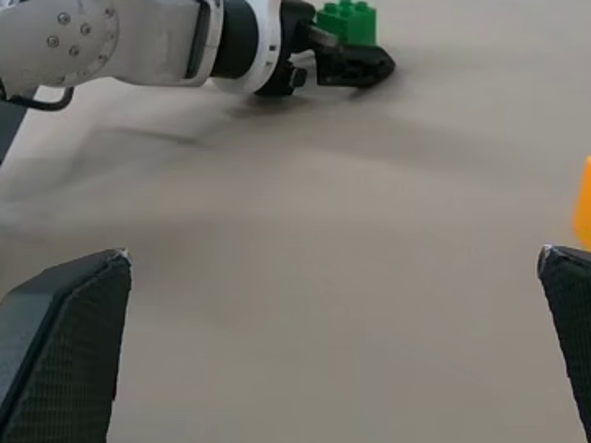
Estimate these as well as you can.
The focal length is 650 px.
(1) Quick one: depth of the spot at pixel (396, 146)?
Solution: 14.3 inches
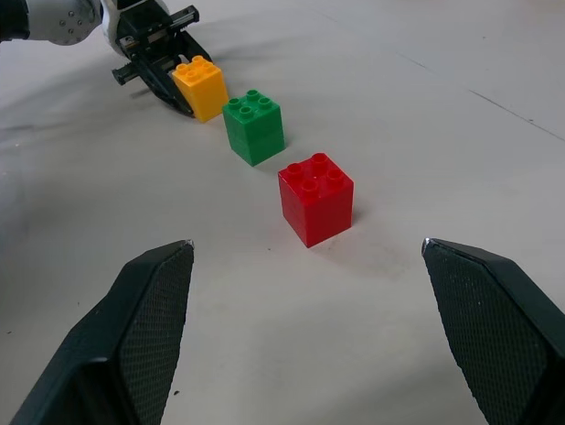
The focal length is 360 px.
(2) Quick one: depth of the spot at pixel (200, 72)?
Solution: 11.6 inches
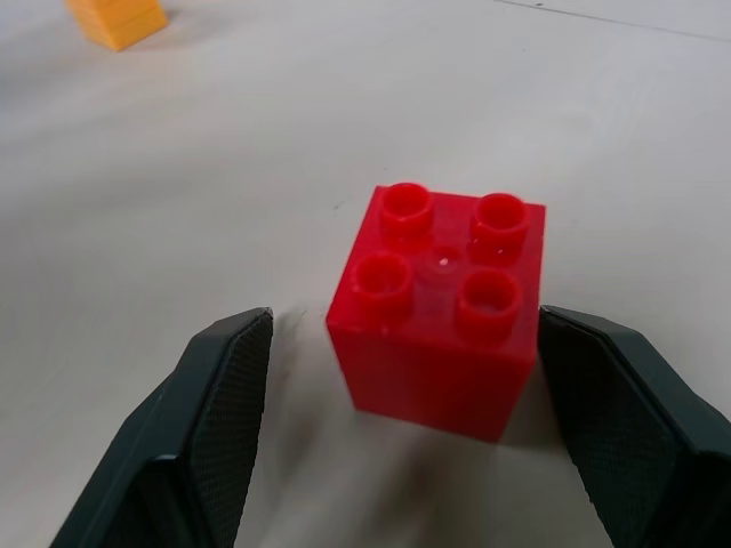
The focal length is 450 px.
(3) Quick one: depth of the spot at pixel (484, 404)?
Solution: 3.1 inches
